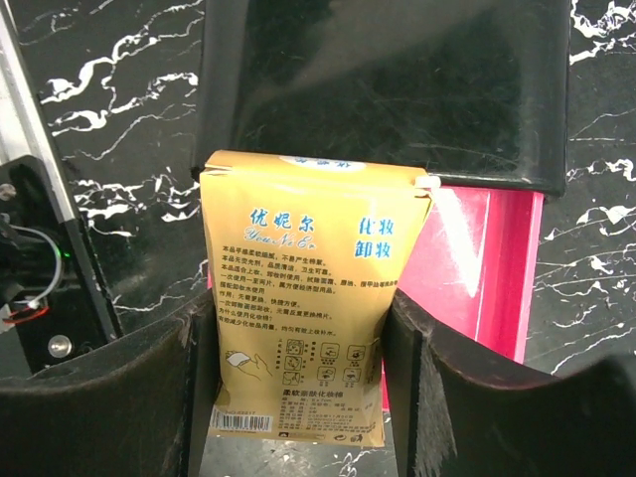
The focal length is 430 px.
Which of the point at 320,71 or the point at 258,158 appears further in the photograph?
the point at 320,71

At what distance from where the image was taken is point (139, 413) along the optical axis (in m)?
0.076

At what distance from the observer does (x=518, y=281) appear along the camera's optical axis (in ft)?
0.756

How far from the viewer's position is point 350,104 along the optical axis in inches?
8.03

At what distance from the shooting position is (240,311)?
0.118 meters

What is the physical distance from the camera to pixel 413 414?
0.303ft

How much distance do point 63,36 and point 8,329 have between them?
0.279 m

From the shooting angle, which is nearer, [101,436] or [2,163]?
[101,436]

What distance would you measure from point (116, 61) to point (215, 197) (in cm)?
37.7

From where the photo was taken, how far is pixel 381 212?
0.347 ft

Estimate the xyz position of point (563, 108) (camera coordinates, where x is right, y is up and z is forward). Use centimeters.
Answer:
(12.2, 6.5, 21.1)

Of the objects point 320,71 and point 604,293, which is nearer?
point 320,71

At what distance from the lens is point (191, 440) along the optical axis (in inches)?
4.09

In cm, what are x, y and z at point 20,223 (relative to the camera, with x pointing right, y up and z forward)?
(-27.0, 1.4, 39.2)

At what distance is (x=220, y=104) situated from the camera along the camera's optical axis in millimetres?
208

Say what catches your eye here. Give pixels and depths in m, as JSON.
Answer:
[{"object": "pulled-out pink drawer", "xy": [485, 268], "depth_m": 0.241}, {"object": "yellow packet", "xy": [300, 238], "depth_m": 0.109}, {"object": "black box", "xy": [380, 89], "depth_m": 0.204}]

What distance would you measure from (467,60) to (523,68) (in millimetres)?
27

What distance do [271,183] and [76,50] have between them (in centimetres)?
41.1
